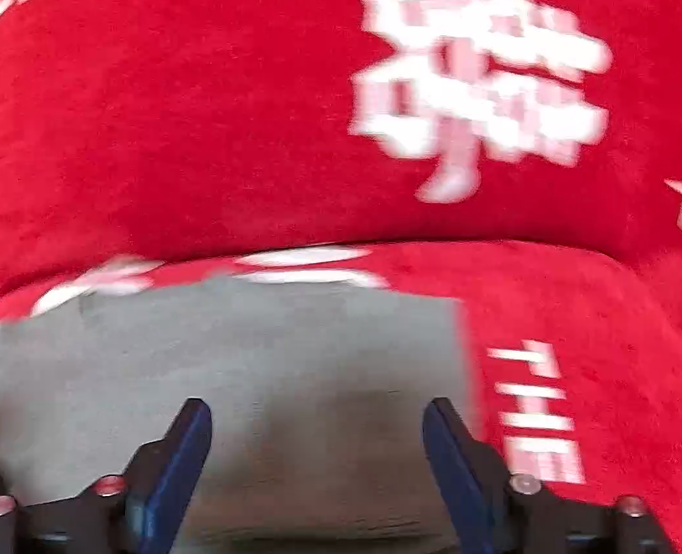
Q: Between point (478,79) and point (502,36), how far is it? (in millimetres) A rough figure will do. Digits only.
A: 42
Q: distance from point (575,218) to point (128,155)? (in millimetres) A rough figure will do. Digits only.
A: 374
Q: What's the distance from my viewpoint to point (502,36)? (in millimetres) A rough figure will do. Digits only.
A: 233
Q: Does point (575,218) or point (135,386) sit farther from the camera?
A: point (575,218)
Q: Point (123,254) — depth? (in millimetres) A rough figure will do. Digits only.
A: 338
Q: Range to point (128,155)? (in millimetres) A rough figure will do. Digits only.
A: 269
